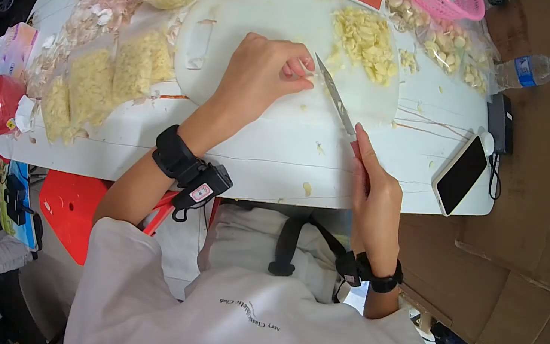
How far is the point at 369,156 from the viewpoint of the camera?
24.6cm

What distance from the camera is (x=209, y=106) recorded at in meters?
0.214

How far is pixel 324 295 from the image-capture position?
348 mm

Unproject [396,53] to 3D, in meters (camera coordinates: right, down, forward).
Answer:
(0.187, -0.186, 0.286)

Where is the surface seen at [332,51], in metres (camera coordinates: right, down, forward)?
(0.078, -0.164, 0.275)

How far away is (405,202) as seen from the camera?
31.1 centimetres

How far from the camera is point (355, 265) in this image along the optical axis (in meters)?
0.293

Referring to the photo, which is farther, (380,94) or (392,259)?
(380,94)

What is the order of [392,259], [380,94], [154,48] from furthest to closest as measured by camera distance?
[380,94] → [392,259] → [154,48]

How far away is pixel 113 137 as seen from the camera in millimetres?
260

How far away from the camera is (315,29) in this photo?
0.888 ft

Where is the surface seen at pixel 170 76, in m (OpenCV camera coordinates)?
(-0.133, -0.122, 0.253)

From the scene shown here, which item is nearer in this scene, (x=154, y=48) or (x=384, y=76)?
(x=154, y=48)

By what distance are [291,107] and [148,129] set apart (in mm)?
189

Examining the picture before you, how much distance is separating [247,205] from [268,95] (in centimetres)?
23.8

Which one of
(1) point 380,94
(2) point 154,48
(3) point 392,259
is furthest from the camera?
(1) point 380,94

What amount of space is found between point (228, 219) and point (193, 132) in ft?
0.779

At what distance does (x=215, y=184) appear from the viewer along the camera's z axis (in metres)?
0.241

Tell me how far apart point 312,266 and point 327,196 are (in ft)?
0.450

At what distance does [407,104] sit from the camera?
0.300m

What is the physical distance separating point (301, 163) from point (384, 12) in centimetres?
29.0

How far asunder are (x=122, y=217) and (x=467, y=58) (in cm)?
63.4
